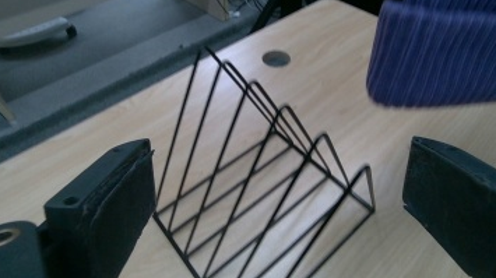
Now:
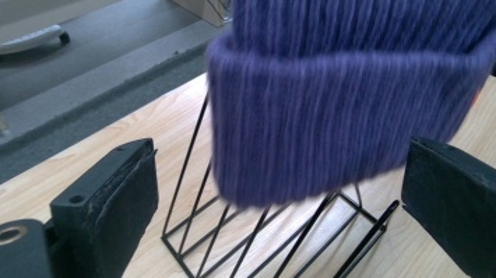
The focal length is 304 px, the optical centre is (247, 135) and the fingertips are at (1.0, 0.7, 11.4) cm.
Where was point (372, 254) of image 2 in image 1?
[359, 235]
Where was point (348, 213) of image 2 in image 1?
[337, 195]
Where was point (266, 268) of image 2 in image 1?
[251, 248]
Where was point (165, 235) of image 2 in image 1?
[156, 213]
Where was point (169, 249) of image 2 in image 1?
[160, 226]
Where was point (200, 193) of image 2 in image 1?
[183, 180]
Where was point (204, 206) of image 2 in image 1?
[187, 192]
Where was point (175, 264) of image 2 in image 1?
[165, 241]
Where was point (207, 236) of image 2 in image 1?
[194, 217]
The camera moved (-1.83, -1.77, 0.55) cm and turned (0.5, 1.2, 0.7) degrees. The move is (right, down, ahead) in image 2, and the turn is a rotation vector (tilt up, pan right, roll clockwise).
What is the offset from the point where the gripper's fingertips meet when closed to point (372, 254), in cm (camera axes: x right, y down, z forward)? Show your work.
In image 1: (359, 235)
Lens distortion: small
Corrected for the turn = (359, 235) rotated by (-0.5, -1.2, -0.7) degrees = (353, 236)
Shift in x = 353 − 372 = -19 px
Pixels from centre = 353 − 247 = 106 px
Depth = (focal length × move right − pixels from centre × move ahead) / shift = (304 × (-1.83) − 106 × 0.55) / (-19) = (-556.32 − 58.3) / (-19) = -614.62 / (-19) = 32.3 cm
Right of the camera ≈ 13.3 cm
Down from the camera ≈ 12.8 cm
From the fingertips = (right, down, depth) − fingertips = (13.3, 12.8, 32.3) − (1.0, 0.7, 11.4) = (12.3, 12.1, 20.9) cm
Would the fingertips close on that exact spot? no
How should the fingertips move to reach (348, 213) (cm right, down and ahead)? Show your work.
In image 1: (337, 195)
Lens distortion: small
Corrected for the turn = (337, 195) rotated by (-0.5, -1.2, -0.7) degrees = (331, 196)
Shift in x = 331 − 348 = -17 px
Pixels from centre = 331 − 247 = 84 px
Depth = (focal length × move right − pixels from centre × move ahead) / shift = (304 × (-1.83) − 84 × 0.55) / (-17) = (-556.32 − 46.2) / (-17) = -602.52 / (-17) = 35.4 cm
Right of the camera = (x − centre x) × depth / focal length = (348 − 247) × 35.4 / 304 = 11.8 cm
Down from the camera = (y − centre y) × depth / focal length = (213 − 135) × 35.4 / 304 = 9.1 cm
From the fingertips = (right, down, depth) − fingertips = (11.8, 9.1, 35.4) − (1.0, 0.7, 11.4) = (10.8, 8.4, 24.0) cm
Would the fingertips close on that exact spot? no
